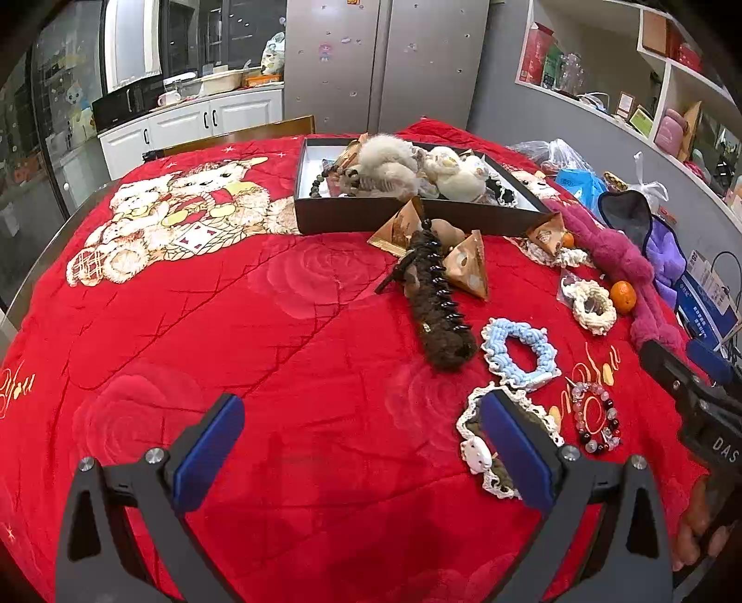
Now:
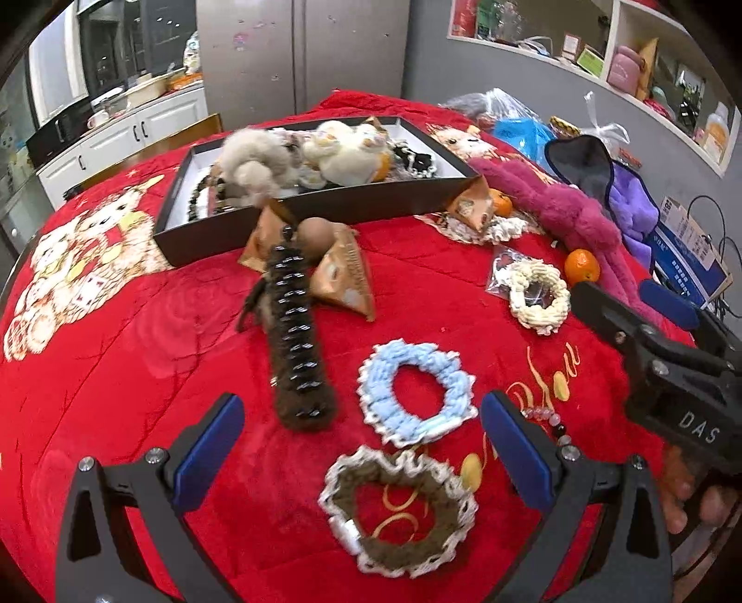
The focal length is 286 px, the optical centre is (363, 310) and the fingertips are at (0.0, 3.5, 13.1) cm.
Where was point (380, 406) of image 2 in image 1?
[499, 357]
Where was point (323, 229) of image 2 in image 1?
[448, 229]
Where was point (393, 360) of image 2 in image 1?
[505, 328]
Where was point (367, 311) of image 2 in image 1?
[484, 294]
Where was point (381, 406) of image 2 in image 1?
[500, 357]
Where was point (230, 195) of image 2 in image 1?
[361, 187]
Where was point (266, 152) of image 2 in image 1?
[405, 158]
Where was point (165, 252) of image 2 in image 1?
[299, 218]
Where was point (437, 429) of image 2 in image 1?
[537, 378]
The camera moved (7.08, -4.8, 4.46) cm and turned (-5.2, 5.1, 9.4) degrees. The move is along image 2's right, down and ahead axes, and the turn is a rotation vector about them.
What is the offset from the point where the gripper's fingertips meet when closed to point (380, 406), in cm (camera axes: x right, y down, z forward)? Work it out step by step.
Same point in image 1: (499, 357)
Lens distortion: small
With the camera's turn undone = (499, 357) rotated by (5.2, -5.1, -9.4) degrees = (472, 310)
Shift in y = 310 - 406 = -96 px
Pixels from centre = 310 - 310 = 0 px
Depth = (focal length * move down - pixels from centre * move ahead) / shift = (286 * (-4.8) - 0 * 4.46) / (-96) = (-1372.8 - 0) / (-96) = -1372.8 / (-96) = 14.3 cm
Right of the camera ≈ 0.8 cm
Down from the camera ≈ 5.0 cm
Offset = (right, down, depth) - fingertips = (0.8, 5.0, 14.3) - (0.0, 3.5, 13.1) = (0.8, 1.5, 1.2) cm
Between the fingers? maybe
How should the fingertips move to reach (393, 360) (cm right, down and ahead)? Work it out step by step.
Same point in image 1: (505, 328)
Lens distortion: too large to triangulate
Depth by eye ≈ 15.8 cm
Right of the camera = (x - centre x) * depth / focal length = (393 - 363) * 15.8 / 286 = 1.7 cm
Down from the camera = (y - centre y) * depth / focal length = (360 - 310) * 15.8 / 286 = 2.8 cm
Offset = (right, down, depth) - fingertips = (1.7, 2.8, 15.8) - (0.0, 3.5, 13.1) = (1.7, -0.7, 2.7) cm
Between the fingers? no
